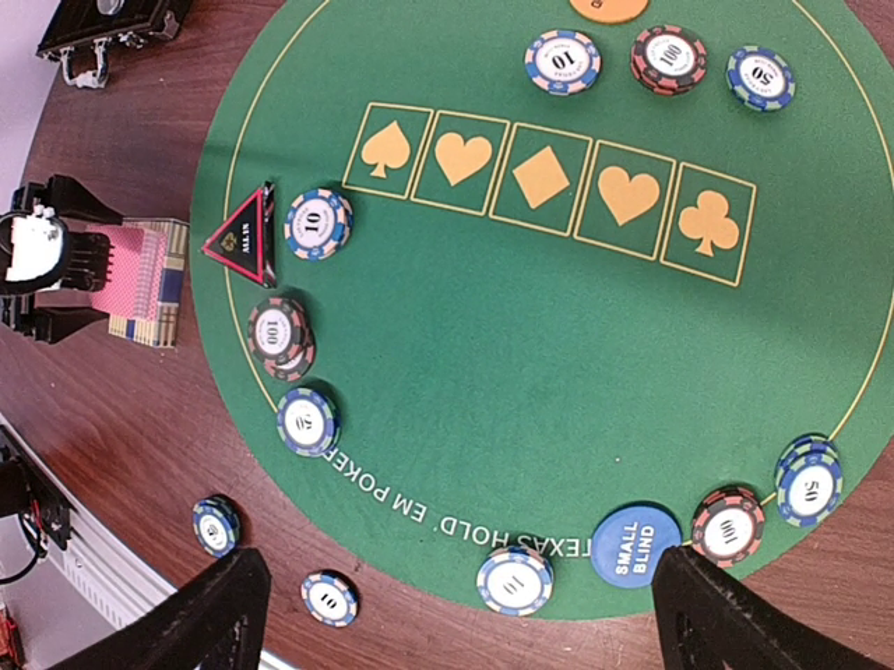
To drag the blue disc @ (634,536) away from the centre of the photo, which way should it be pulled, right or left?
Right
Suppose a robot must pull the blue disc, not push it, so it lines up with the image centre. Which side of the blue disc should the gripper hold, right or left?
Left
